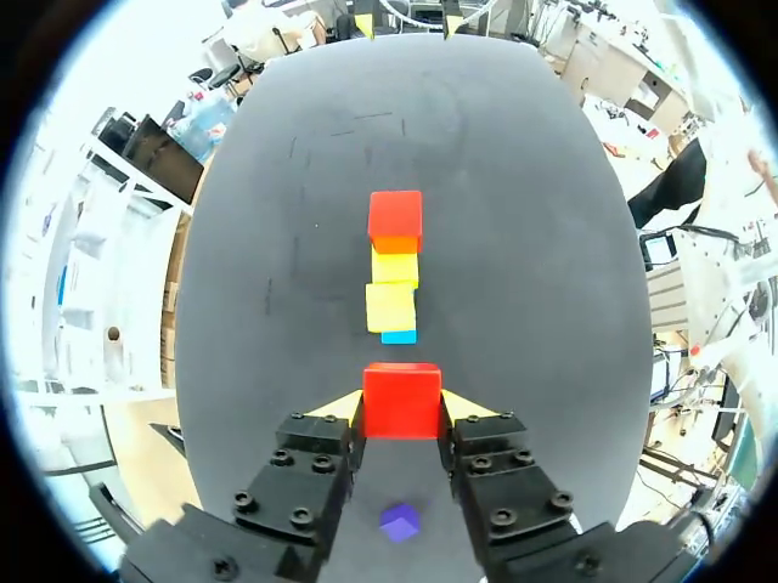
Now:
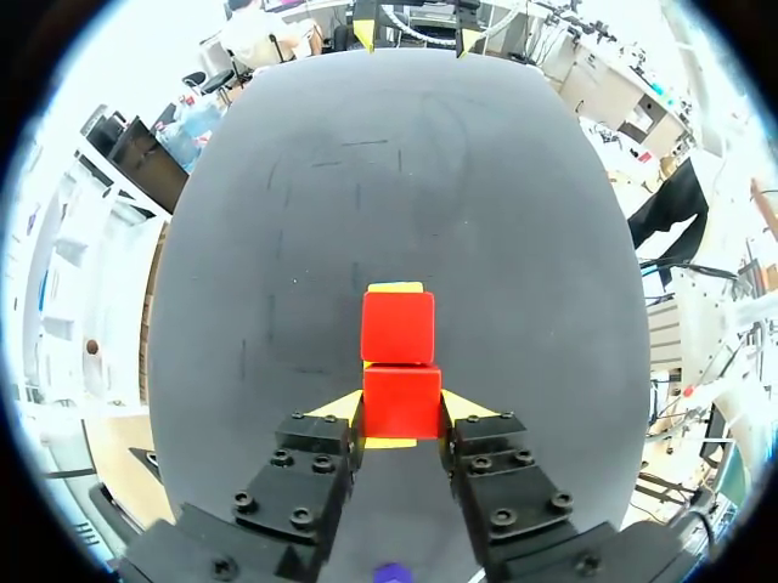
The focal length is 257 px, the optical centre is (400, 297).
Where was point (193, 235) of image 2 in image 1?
[219, 202]
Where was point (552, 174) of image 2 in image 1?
[543, 136]
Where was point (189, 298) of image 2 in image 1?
[215, 254]
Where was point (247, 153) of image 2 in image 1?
[266, 131]
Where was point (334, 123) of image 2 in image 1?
[344, 101]
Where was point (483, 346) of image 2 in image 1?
[482, 278]
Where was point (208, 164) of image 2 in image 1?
[229, 143]
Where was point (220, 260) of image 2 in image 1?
[246, 219]
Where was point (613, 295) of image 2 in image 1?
[607, 242]
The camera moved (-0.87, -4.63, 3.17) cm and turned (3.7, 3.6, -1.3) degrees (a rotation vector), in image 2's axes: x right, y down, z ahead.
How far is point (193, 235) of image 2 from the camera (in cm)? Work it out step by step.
In image 1: (219, 202)
Lens distortion: too large to triangulate
Estimated depth ≈ 25.0 cm
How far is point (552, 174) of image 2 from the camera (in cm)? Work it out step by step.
In image 1: (543, 136)
Lens distortion: too large to triangulate
Estimated depth ≈ 27.6 cm
